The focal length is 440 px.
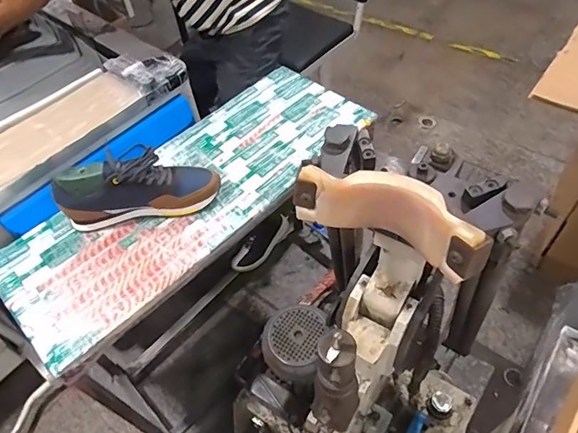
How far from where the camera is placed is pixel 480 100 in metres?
2.157

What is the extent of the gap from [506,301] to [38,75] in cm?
167.1

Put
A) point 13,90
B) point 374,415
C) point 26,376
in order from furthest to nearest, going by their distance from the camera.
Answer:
point 26,376, point 13,90, point 374,415

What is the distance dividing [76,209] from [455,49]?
2237 mm

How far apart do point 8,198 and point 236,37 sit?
2.326ft

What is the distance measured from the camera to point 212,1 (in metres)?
1.201

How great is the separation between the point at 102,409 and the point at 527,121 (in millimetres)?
2066

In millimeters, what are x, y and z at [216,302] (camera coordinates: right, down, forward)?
(-272, 323, 1649)

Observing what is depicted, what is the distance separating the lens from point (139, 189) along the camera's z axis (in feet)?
2.728

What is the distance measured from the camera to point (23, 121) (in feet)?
3.323

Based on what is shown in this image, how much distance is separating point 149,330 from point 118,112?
2.709 feet

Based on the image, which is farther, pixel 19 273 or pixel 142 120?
pixel 142 120

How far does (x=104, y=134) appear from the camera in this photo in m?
1.019

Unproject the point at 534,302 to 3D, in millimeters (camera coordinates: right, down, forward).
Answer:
(805, 281, 1432)

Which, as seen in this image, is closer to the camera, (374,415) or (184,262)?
(184,262)

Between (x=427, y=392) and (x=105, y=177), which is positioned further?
(x=427, y=392)

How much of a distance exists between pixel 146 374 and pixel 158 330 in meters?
0.155

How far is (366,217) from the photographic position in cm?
48.0

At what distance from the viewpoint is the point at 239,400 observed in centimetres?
112.3

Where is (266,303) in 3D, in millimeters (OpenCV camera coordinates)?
(-82, 318, 1593)

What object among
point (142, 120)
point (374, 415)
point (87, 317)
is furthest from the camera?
point (142, 120)

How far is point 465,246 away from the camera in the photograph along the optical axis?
40.9cm

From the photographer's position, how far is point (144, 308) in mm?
789
